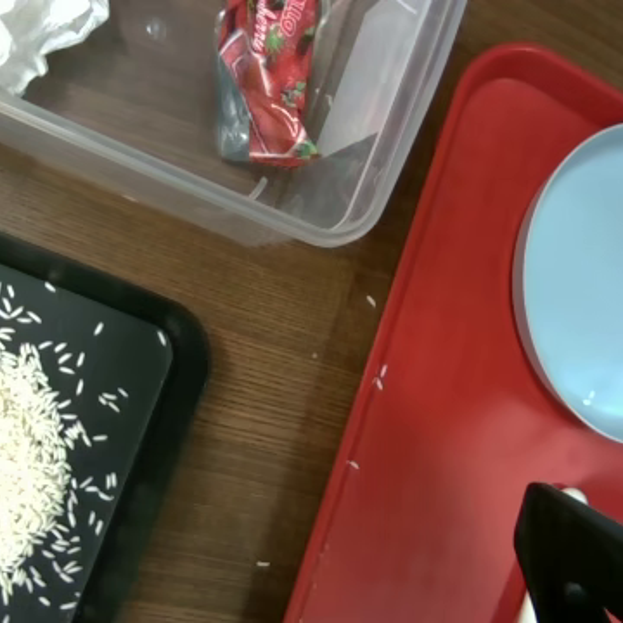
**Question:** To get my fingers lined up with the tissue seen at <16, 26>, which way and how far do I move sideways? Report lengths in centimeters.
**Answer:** Left: 9.0 cm.

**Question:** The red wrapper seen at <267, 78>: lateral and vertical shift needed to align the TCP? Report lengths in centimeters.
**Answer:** Right: 0.8 cm and up: 5.6 cm.

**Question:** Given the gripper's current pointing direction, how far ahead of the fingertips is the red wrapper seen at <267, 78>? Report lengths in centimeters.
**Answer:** 19.8 cm.

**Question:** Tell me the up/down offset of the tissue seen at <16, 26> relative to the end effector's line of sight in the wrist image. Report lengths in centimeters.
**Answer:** Up: 7.7 cm.

